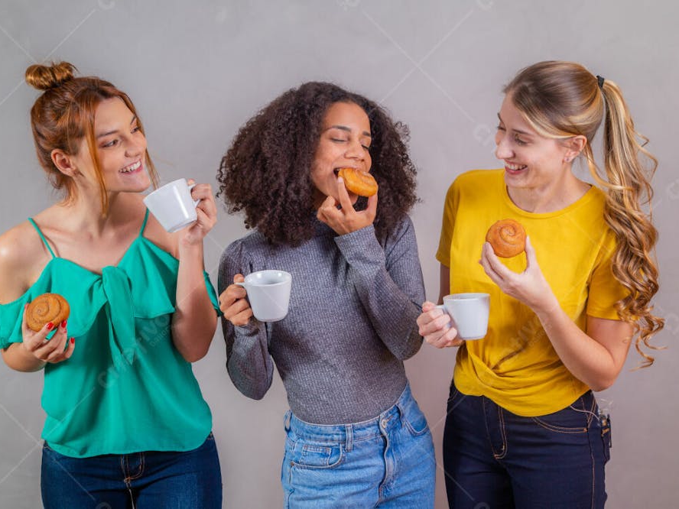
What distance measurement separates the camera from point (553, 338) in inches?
66.0

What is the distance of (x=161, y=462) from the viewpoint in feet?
6.00

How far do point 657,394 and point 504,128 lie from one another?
5.72 feet

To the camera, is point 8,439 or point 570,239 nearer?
point 570,239

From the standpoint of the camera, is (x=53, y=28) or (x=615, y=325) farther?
(x=53, y=28)

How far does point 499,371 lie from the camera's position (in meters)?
1.80

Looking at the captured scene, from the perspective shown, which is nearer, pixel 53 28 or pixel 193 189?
pixel 193 189

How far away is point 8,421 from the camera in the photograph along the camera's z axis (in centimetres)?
282

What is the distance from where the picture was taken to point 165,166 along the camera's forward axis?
269cm

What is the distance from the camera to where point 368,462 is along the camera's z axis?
69.2 inches

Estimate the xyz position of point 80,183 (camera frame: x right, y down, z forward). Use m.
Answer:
(-0.72, -0.20, 1.81)

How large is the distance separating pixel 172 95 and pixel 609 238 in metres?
1.77

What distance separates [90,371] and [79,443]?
7.8 inches

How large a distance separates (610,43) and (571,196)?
1.17 meters

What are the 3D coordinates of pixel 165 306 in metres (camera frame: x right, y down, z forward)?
(-0.47, 0.14, 1.78)

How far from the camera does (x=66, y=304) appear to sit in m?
1.64

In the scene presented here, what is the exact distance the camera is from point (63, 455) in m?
1.80

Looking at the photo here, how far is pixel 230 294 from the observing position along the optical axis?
5.43ft

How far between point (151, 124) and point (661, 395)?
2.46m

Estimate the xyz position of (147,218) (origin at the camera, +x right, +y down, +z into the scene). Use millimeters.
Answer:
(-550, -102, 1871)

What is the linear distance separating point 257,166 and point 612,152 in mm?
968
